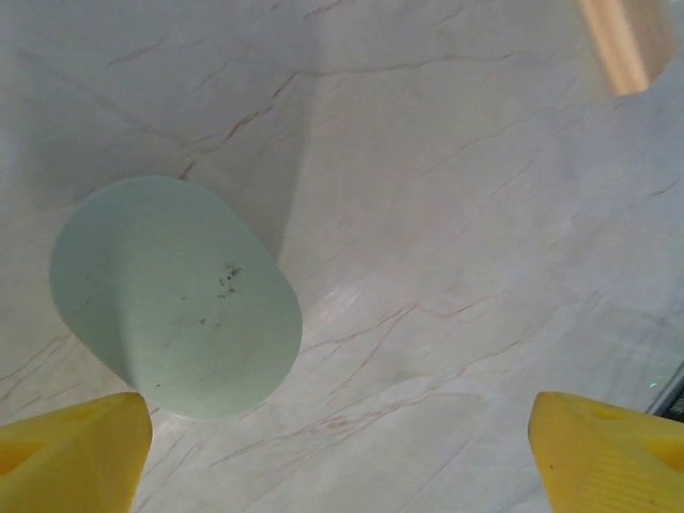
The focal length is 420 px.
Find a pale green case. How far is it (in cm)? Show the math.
Position in the image: (176, 299)
Edge pixels: (107, 367), (247, 227)
Size in the image = √((247 - 107)² + (367 - 227)²) = 198 px
Actual size ≈ 4.0 cm
Distance = focal length · actual size / size in the image = 420 · 4.0 / 198 = 8.5 cm
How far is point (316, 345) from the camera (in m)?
0.13
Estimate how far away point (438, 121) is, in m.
0.15
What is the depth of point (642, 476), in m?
0.06
